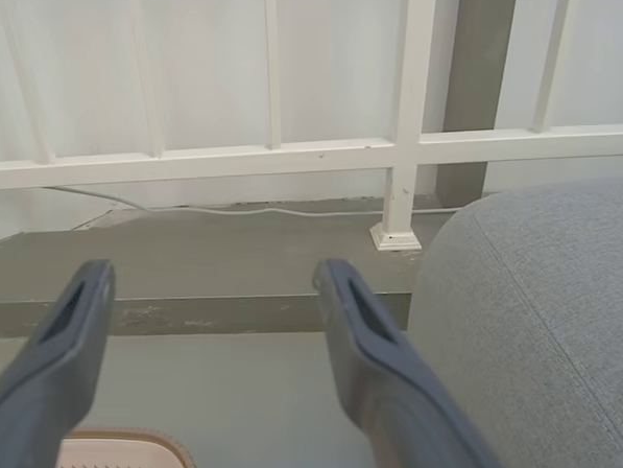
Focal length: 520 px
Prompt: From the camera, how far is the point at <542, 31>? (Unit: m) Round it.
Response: 1.01 metres.

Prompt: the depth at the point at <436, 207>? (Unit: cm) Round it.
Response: 112 centimetres.

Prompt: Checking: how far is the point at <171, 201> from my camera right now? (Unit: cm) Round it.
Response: 111 centimetres.

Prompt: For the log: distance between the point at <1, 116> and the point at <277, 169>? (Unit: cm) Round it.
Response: 55 centimetres.

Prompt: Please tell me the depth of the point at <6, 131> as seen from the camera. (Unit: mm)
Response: 900 millimetres.

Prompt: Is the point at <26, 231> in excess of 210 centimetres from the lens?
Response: No.

